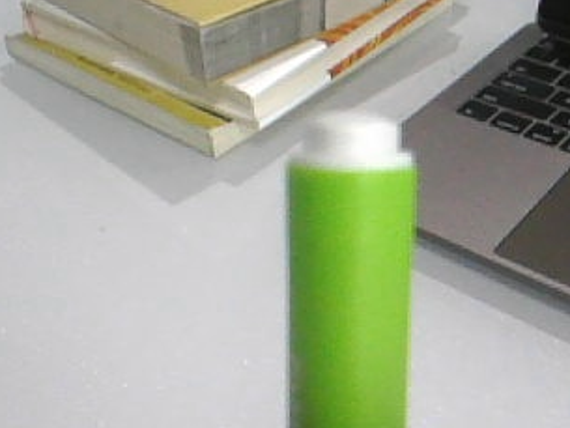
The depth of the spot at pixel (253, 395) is 333 mm.
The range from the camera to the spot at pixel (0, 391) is 337 mm.
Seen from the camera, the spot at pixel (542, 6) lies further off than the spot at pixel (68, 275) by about 157 mm.
